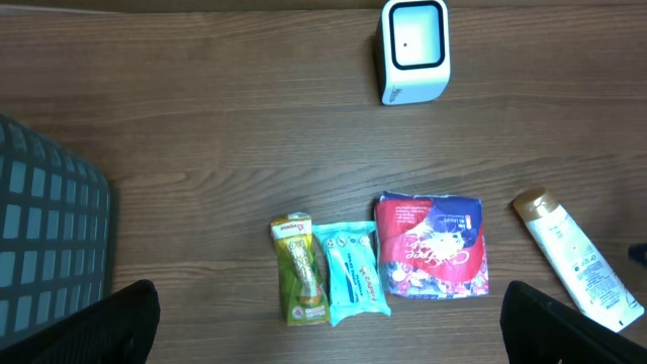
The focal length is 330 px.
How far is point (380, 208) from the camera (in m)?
0.418
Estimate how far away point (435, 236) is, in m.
0.397
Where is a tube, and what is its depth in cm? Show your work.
Position in the image: (605, 301)
Endpoints: (557, 273), (592, 245)
Apparent size = √((592 - 557)² + (273 - 245)²) = 45 px
Actual size ≈ 5.7 cm
Distance from the camera = focal length × actual size / apparent size = 330 × 5.7 / 45 = 41.8 cm
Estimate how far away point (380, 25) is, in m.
0.436
